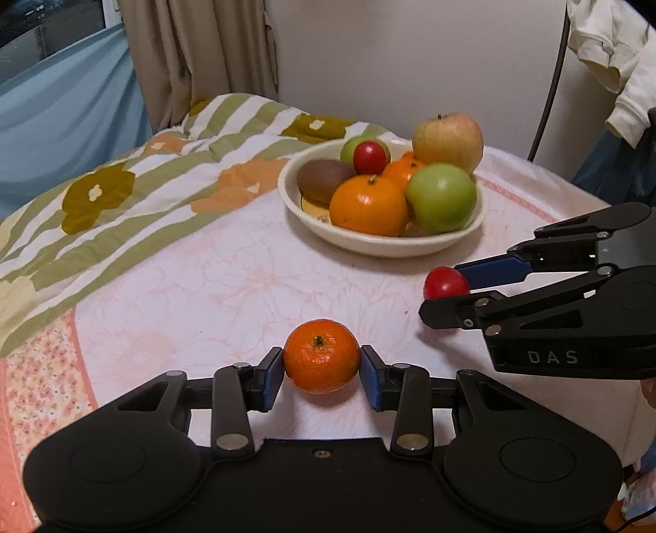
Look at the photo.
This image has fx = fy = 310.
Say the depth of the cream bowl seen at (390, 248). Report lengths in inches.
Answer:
Maybe 8.4in.
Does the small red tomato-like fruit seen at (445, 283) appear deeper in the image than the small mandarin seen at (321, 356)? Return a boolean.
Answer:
True
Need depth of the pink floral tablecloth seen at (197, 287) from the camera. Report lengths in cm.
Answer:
Somewhere near 22.6cm.
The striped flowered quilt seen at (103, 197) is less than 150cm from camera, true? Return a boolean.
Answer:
True
